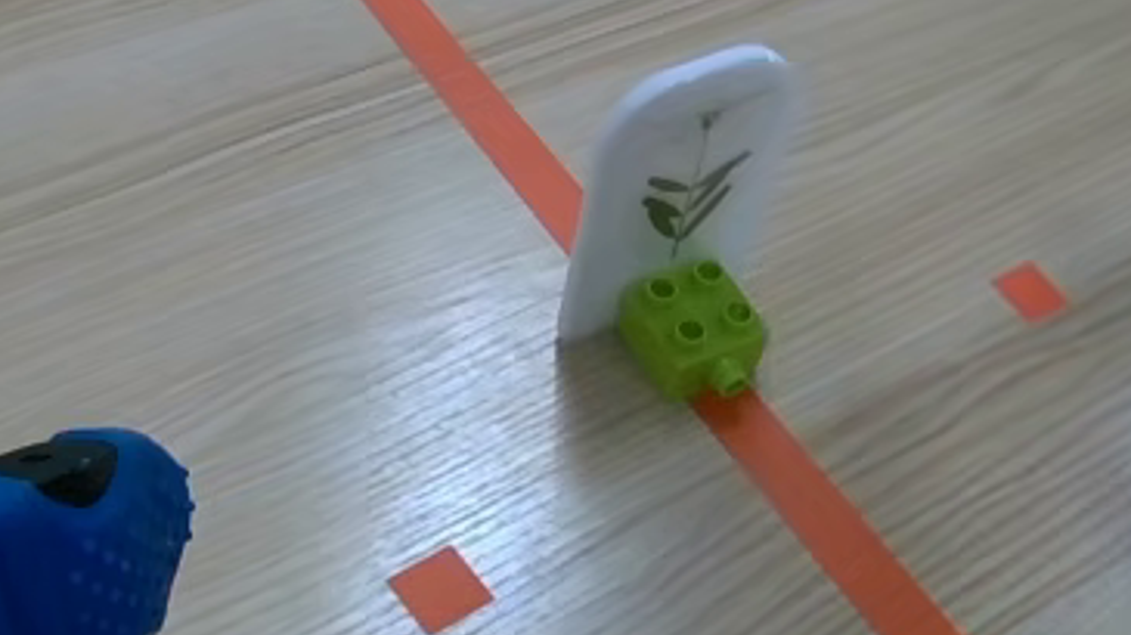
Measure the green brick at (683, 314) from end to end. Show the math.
Real span ≈ 4.0 cm
Endpoints: (655, 272), (734, 391)
Span in the image = √((734 − 655)² + (391 − 272)²) = 143 px
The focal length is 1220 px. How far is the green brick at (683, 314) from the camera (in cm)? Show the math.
Depth = focal length × real span ÷ span in the image = 1220 × 4.0 ÷ 143 = 34.1 cm
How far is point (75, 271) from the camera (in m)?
0.357
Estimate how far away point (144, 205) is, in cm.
37.3
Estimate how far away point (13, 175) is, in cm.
37.5
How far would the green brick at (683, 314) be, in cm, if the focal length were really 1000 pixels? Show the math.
Depth = focal length × real span ÷ span in the image = 1000 × 4.0 ÷ 143 = 28.0 cm
